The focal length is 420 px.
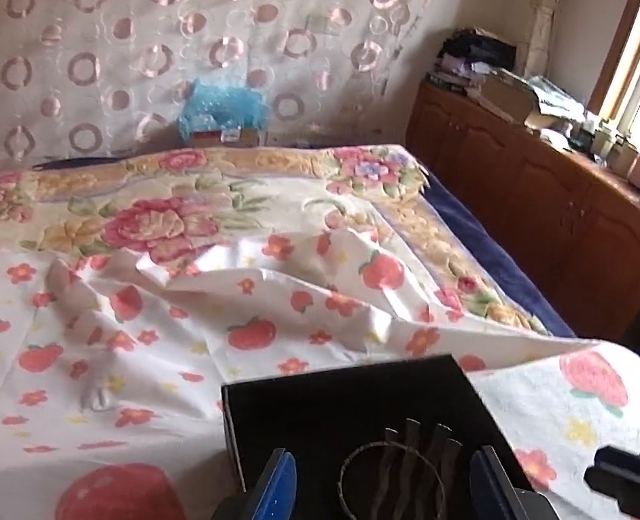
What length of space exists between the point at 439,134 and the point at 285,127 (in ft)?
2.44

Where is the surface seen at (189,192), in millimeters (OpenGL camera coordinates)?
(-339, 185, -1051)

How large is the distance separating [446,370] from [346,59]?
1917mm

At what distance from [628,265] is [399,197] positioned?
0.78m

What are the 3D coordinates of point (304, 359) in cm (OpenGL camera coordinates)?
(-2.3, -14.3, -59.6)

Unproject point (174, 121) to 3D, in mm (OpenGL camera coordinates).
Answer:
(-671, 657, -1776)

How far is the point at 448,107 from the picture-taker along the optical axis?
1890 millimetres

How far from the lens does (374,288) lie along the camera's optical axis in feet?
2.26

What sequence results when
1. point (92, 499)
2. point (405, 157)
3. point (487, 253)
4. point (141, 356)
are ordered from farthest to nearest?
point (405, 157)
point (487, 253)
point (141, 356)
point (92, 499)

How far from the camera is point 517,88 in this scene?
1.48m

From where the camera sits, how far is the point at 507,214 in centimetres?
158.0

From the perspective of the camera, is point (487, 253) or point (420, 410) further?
point (487, 253)

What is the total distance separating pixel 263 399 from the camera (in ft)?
0.63

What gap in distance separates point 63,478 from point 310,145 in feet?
6.45

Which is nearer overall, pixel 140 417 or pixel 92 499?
pixel 92 499

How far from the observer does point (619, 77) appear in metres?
1.41

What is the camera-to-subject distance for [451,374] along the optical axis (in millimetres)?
215

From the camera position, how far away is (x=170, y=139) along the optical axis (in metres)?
1.79

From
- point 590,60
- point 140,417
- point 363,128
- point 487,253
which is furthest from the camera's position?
point 363,128

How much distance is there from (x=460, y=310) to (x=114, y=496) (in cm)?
75.4

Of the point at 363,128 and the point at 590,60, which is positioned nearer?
the point at 590,60

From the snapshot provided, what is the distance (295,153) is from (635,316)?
3.931 feet

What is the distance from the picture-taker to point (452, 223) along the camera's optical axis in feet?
3.66
